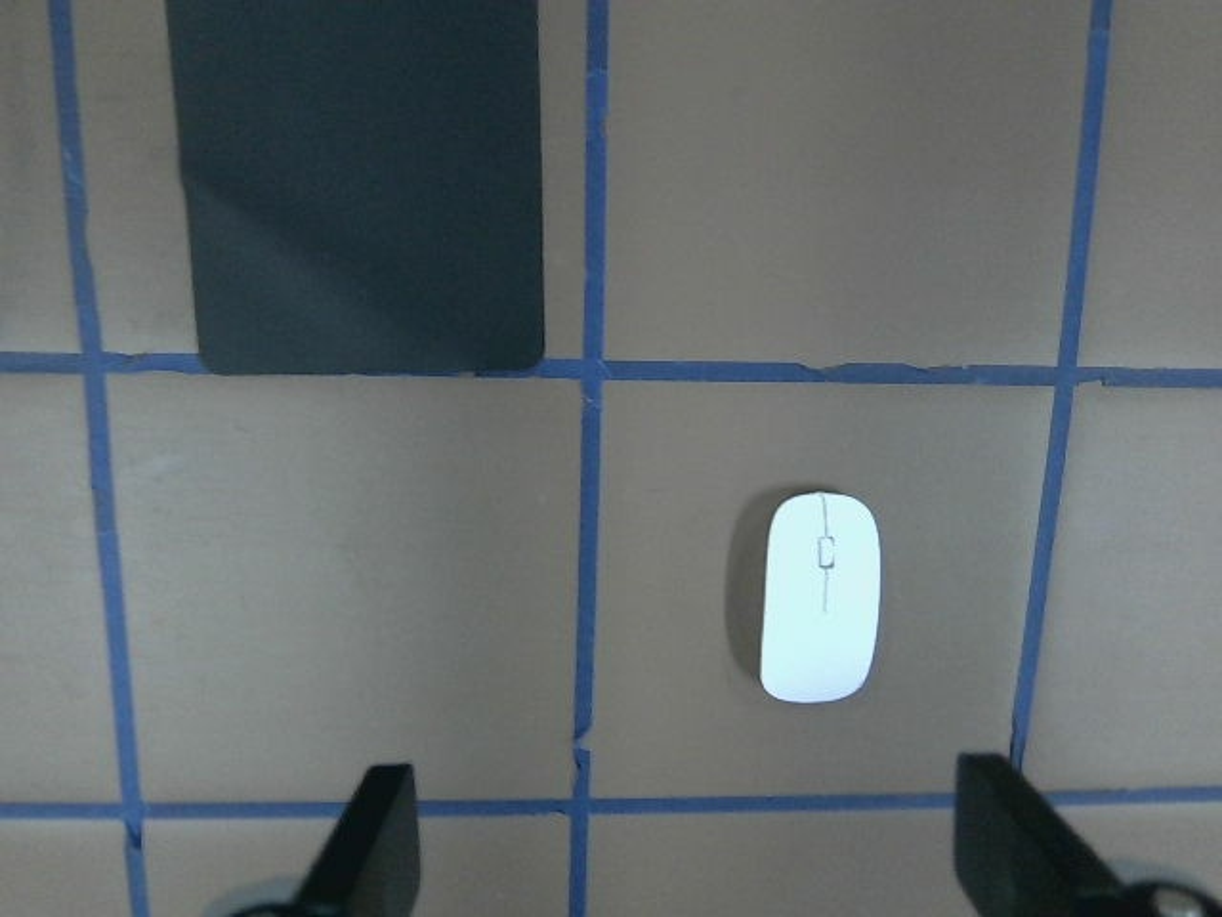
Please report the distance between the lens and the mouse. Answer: approx. 43.8 cm
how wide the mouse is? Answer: approx. 5.8 cm
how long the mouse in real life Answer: approx. 11.1 cm
